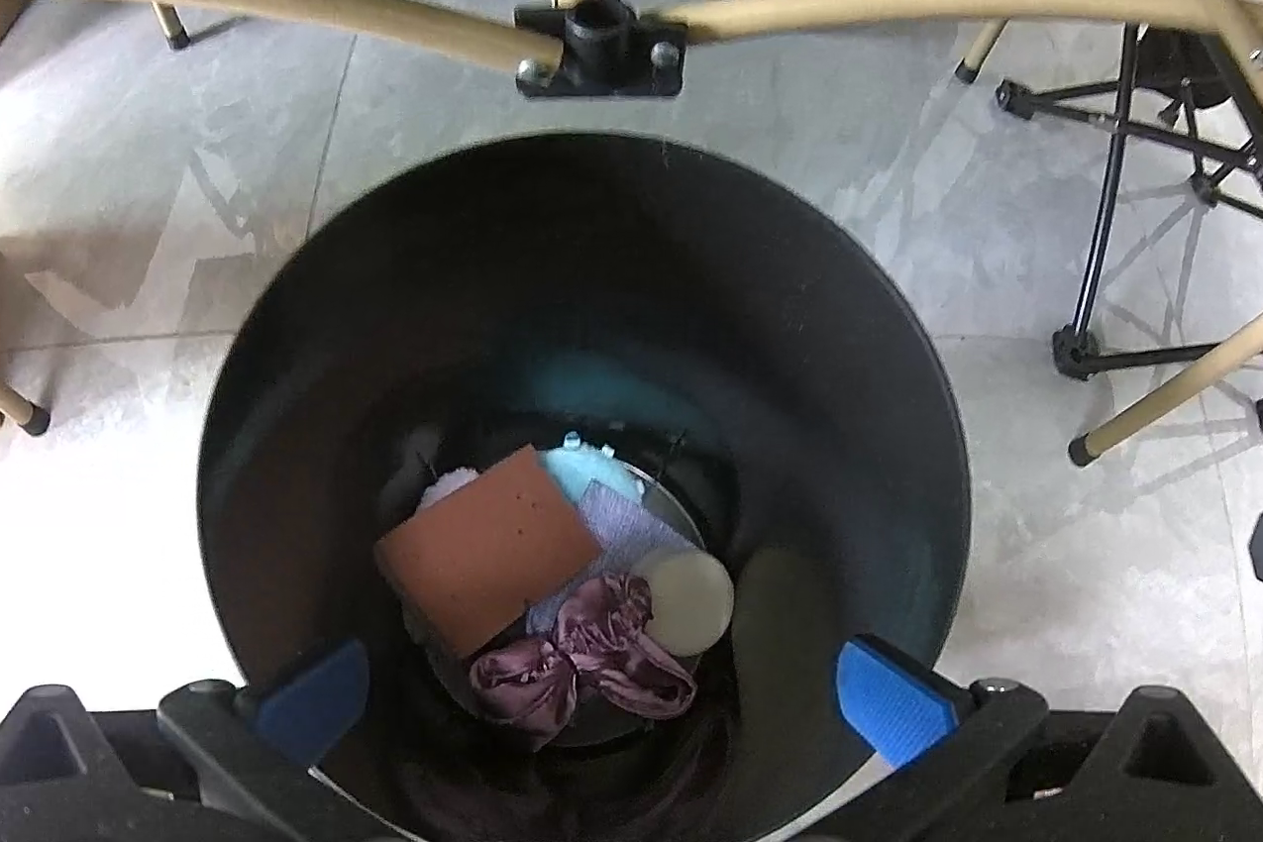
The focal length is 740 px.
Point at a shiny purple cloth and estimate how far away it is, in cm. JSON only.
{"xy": [579, 671], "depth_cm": 38.8}
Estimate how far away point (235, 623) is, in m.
0.173
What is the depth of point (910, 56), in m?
0.648
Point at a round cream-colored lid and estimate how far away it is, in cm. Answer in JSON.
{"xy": [689, 601], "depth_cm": 41.3}
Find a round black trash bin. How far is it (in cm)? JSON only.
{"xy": [579, 273], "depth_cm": 28.5}
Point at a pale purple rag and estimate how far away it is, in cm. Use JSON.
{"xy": [630, 531], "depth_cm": 42.2}
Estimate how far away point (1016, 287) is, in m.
0.562
